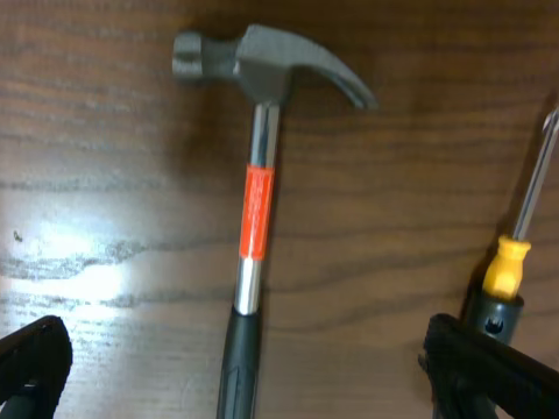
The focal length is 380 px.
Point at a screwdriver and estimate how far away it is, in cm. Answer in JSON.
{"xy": [503, 277], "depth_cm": 14.8}
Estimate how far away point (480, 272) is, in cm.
16.1
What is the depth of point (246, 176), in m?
0.143
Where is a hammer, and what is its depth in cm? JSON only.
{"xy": [255, 59], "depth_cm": 11.7}
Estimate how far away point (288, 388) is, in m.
0.177
